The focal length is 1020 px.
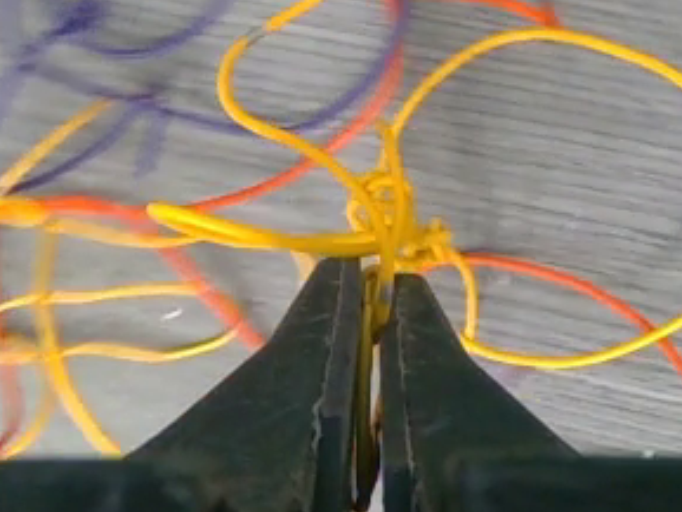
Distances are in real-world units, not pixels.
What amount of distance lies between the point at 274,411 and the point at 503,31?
0.12 meters

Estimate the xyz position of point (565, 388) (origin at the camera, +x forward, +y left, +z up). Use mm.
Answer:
(225, -50, -29)

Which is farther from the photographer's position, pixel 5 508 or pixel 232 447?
pixel 232 447

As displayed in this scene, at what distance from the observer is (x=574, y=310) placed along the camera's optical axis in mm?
217

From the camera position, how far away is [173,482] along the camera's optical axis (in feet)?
0.12

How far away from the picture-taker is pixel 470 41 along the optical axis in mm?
197

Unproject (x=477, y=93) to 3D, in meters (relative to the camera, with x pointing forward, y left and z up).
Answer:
(0.201, -0.028, 0.033)

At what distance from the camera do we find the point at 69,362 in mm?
249

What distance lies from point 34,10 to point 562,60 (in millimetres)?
110

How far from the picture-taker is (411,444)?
0.08 metres

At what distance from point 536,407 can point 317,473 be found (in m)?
0.16

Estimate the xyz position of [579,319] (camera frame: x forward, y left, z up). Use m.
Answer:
(0.218, -0.051, -0.013)

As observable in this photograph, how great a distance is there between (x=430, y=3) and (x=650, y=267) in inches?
2.79

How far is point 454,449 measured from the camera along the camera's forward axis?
82 millimetres

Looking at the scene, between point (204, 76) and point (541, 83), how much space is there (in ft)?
0.23

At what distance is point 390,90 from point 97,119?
6.4 cm

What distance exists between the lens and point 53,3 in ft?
0.69

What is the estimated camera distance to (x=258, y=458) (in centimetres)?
8.0

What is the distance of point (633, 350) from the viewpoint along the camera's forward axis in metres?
0.22

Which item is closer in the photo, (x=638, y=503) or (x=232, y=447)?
(x=638, y=503)
